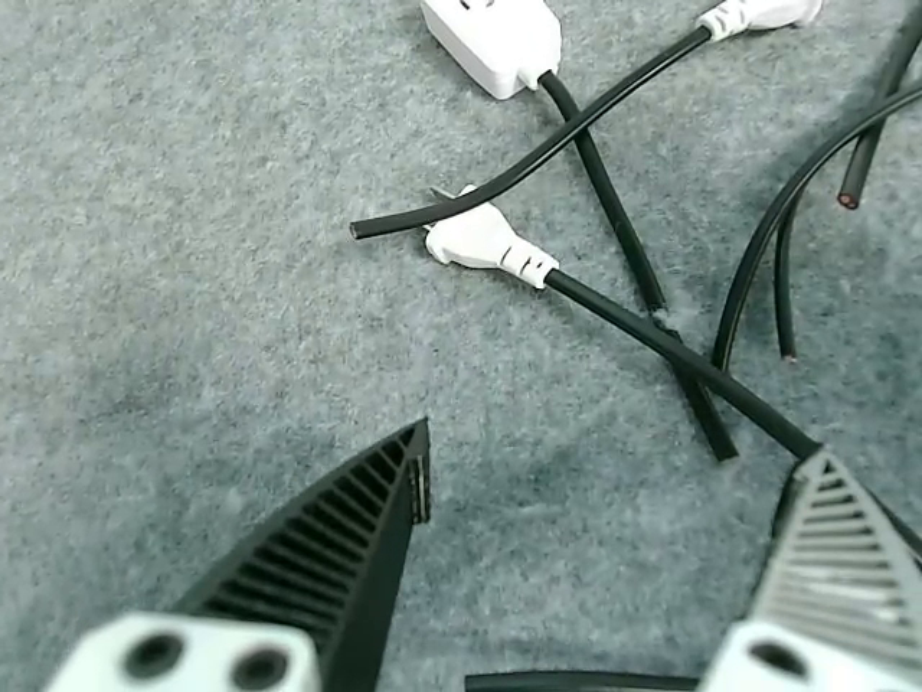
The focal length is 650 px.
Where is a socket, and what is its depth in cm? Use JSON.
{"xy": [497, 35], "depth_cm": 21.0}
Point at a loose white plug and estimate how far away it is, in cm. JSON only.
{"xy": [490, 238], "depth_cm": 18.9}
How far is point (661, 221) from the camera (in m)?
0.192
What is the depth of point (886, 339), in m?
0.166
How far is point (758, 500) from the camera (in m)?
0.160
